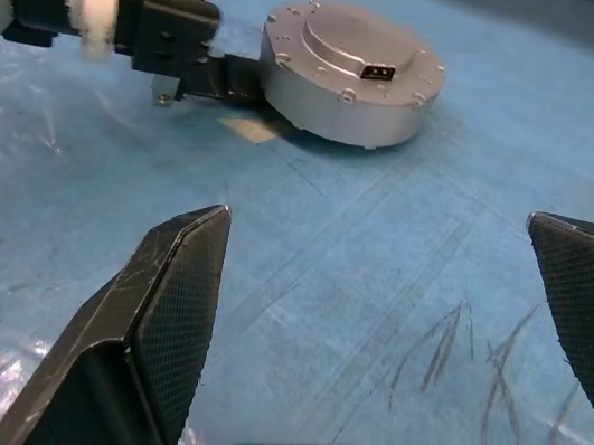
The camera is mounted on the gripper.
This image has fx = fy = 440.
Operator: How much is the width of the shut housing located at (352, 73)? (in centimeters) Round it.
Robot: 9
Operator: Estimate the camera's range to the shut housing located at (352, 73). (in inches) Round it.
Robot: 8
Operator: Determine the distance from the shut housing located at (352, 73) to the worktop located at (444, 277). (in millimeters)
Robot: 101
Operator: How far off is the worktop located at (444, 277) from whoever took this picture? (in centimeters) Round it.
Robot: 17
